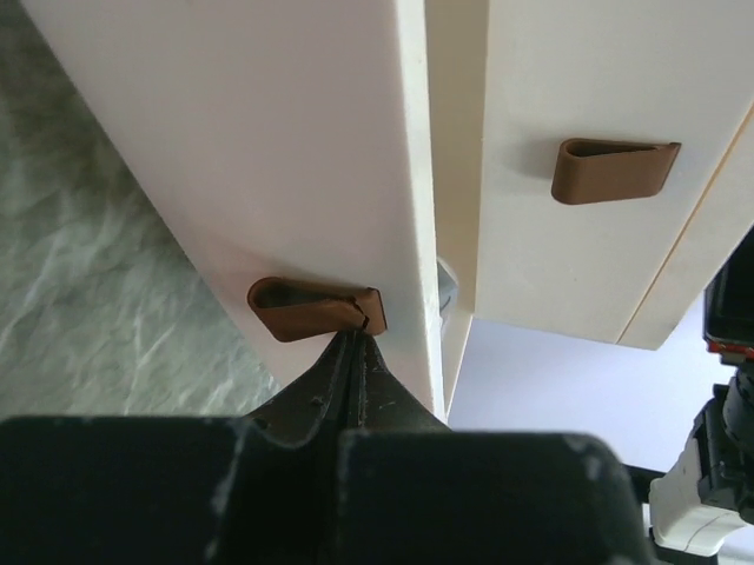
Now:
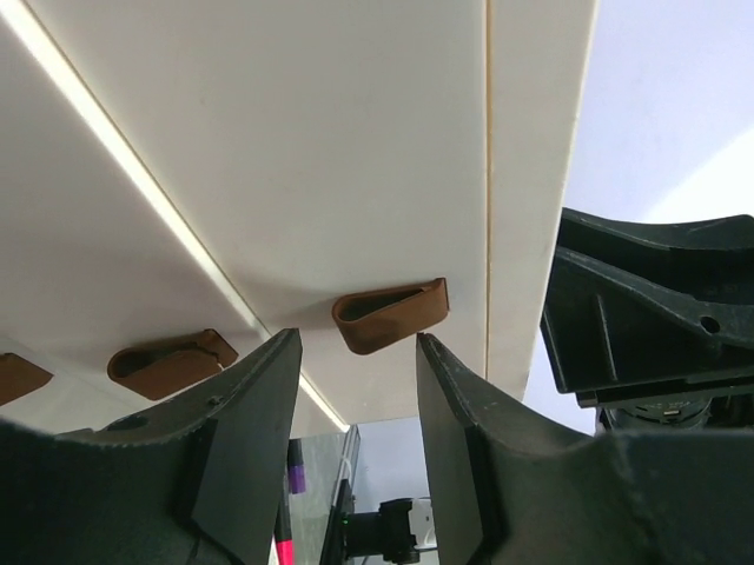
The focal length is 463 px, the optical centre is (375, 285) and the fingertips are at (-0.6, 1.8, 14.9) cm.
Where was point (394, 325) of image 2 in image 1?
[610, 180]
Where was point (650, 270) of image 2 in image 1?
out of view
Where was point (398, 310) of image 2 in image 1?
[625, 161]
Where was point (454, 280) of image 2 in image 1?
[687, 151]
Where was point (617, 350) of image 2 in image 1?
out of view
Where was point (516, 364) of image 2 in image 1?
[682, 293]
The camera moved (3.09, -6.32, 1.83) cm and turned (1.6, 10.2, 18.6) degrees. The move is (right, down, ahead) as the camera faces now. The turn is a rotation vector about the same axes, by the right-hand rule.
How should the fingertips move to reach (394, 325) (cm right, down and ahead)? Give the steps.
Match in image 1: (610, 180)
Lens distortion: small
Corrected for the turn = (610, 180) rotated by (-1.6, -10.2, -18.6) degrees = (475, 148)
Disparity in y = 148 − 325 = -177 px
Pixels from centre = 148 − 285 = -137 px
Depth = (focal length × move down − pixels from centre × move ahead) ÷ disparity = (463 × (-6.32) − (-137) × 1.83) ÷ (-177) = (-2926.16 − (-250.71)) ÷ (-177) = -2675.45 ÷ (-177) = 15.1 cm
Right of the camera = (x − centre x) × depth ÷ focal length = (394 − 375) × 15.1 ÷ 463 = 0.6 cm
Down from the camera = (y − centre y) × depth ÷ focal length = (325 − 285) × 15.1 ÷ 463 = 1.3 cm
From the fingertips = (right, down, depth) − fingertips = (0.6, 1.3, 15.1) − (-0.6, 1.8, 14.9) = (1.2, -0.5, 0.2) cm
Would closing now pinch that exact spot? yes
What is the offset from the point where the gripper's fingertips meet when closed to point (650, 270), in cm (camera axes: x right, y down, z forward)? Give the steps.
Match in image 1: out of view, so can't triangulate
Estimated depth ≈ 20.9 cm
Right of the camera ≈ 12.6 cm
Down from the camera ≈ -0.7 cm
From the fingertips = (right, down, depth) − fingertips = (12.6, -0.7, 20.9) − (-0.6, 1.8, 14.9) = (13.2, -2.5, 6.0) cm
Would closing now pinch that exact spot? no
